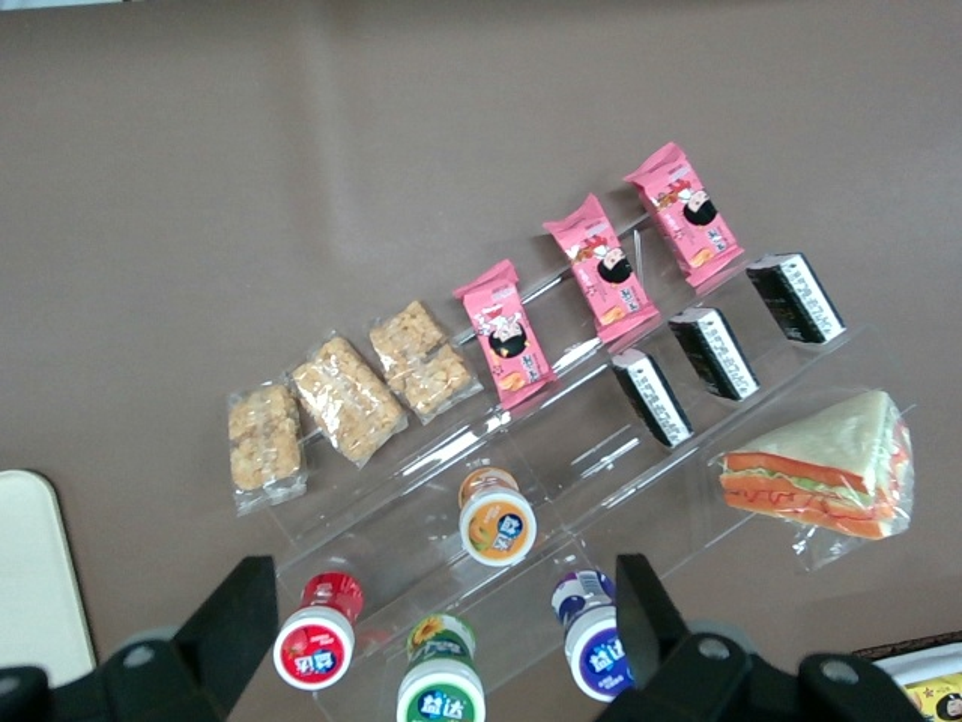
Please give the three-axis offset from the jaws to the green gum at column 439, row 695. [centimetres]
2.1 cm left, then 17.8 cm down, then 18.0 cm forward
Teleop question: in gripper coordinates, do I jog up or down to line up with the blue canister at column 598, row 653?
Down
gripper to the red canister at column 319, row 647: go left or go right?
Left
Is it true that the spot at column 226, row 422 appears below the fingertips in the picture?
No
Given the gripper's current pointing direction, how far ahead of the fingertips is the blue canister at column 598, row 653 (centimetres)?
Around 18.9 cm
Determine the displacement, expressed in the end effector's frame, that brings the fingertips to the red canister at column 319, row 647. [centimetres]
11.2 cm left, then 18.3 cm down, then 23.5 cm forward
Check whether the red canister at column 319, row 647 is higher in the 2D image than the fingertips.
No
